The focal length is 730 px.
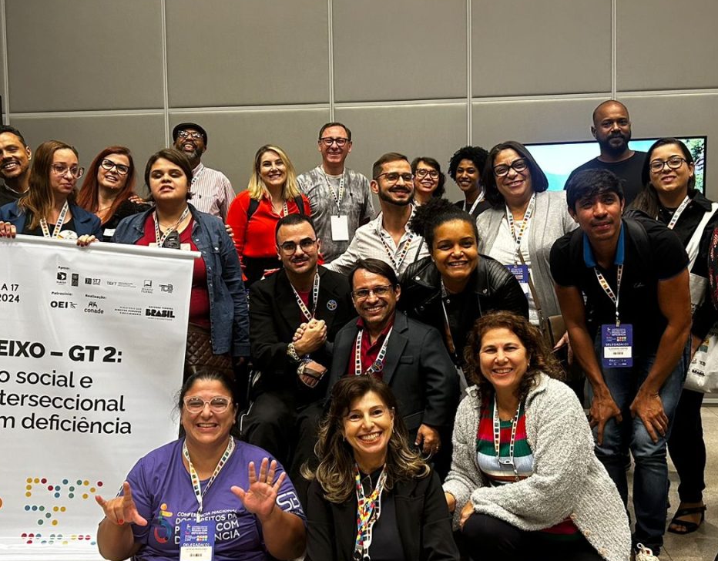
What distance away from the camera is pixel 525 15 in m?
6.11

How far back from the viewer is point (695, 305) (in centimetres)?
319

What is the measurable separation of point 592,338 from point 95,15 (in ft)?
17.5

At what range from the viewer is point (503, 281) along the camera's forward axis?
3.05 m

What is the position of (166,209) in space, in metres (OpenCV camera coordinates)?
(-0.88, -0.33, 3.35)

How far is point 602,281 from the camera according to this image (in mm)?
2882

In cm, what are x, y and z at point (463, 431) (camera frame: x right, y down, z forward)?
(37, 53, 257)

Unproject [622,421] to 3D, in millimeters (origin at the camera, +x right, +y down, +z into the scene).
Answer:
(1040, 559, 2906)

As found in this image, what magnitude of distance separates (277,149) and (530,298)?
1.90m

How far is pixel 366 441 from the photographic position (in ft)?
7.54

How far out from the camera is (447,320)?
3137 millimetres

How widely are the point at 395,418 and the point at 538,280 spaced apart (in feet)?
4.32

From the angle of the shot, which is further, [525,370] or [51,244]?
[51,244]

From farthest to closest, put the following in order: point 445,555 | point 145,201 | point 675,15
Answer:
point 675,15 > point 145,201 > point 445,555

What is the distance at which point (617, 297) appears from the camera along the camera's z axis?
2885 mm

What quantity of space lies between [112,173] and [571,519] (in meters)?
2.92

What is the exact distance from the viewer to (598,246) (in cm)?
284

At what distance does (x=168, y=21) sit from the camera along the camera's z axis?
6350mm

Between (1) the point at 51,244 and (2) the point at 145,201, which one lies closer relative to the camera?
(1) the point at 51,244

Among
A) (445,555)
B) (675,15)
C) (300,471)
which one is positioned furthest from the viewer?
(675,15)

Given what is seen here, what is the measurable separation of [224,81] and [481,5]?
2296mm

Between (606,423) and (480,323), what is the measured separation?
75 cm

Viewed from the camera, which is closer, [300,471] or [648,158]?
[300,471]
